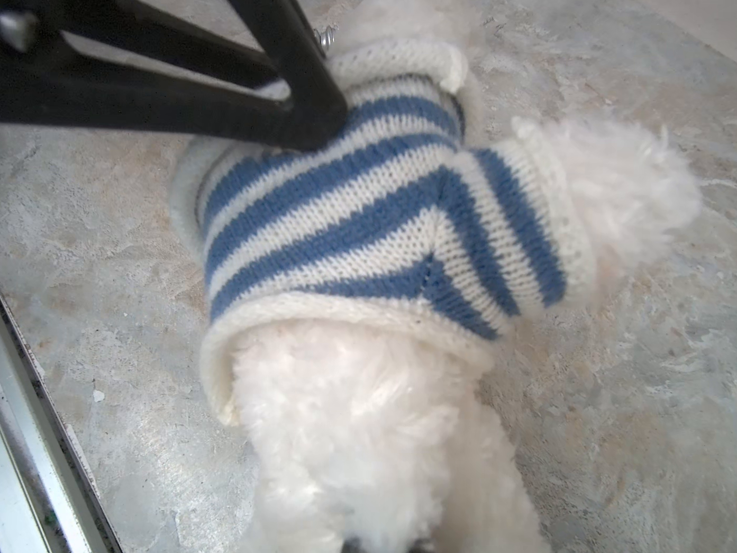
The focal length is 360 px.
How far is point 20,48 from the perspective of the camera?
0.237 ft

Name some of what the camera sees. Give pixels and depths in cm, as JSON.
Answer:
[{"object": "striped sweater", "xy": [356, 228], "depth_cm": 9.3}]

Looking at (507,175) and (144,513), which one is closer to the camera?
(507,175)

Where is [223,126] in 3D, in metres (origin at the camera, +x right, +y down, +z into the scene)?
(-0.036, -0.034, 0.094)

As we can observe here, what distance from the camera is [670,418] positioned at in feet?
0.775

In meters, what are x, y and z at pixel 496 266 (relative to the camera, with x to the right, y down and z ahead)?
(0.033, -0.002, 0.092)

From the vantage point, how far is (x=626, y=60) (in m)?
0.409

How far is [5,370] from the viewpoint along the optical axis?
0.798ft

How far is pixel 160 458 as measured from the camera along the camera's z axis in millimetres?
221

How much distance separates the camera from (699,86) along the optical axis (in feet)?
1.288

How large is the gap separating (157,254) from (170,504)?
0.556ft

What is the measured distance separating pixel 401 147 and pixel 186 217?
8.2cm

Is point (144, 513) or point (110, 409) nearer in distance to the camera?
point (144, 513)

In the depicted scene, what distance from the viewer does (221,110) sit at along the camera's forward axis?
9.2cm

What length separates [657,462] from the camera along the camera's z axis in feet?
0.732

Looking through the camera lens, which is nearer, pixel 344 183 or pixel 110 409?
pixel 344 183

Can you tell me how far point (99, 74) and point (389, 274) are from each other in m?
0.073
